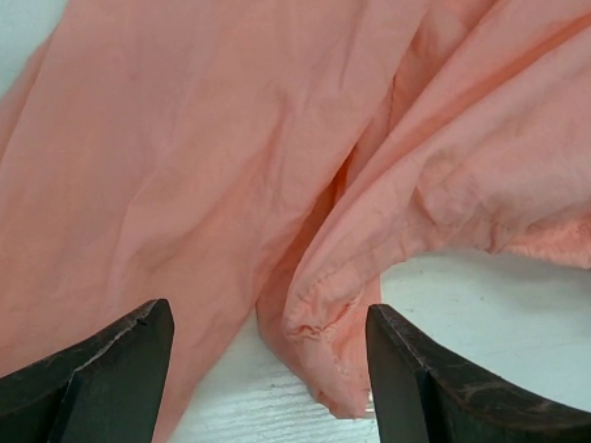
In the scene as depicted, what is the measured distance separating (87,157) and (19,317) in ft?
0.216

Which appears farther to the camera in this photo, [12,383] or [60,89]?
[60,89]

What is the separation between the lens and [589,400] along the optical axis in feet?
0.852

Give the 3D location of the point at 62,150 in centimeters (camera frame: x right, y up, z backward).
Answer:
(-9.1, 2.8, -20.1)

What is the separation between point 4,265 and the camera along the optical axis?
0.186m

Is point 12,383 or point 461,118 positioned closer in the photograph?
point 12,383

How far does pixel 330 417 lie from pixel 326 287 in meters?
0.074

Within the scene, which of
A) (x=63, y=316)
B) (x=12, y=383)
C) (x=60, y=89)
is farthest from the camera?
(x=60, y=89)

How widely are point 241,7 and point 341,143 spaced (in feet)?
0.237

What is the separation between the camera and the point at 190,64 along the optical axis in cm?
21.4

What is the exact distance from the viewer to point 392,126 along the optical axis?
0.224m

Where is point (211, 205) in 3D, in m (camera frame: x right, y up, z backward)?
(-0.034, 0.006, -0.207)

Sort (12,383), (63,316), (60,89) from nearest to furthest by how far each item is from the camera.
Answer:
(12,383) → (63,316) → (60,89)

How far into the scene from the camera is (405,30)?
216 mm

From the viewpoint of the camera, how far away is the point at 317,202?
0.221m

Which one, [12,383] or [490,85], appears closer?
[12,383]

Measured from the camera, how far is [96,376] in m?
0.093

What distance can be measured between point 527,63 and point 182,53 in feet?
0.471

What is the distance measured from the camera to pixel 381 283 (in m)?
0.240

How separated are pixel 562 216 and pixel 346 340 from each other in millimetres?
107

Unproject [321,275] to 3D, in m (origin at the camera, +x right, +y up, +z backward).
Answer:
(0.009, -0.020, -0.187)

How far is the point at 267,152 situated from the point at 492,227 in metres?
0.099

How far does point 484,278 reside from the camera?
253 millimetres
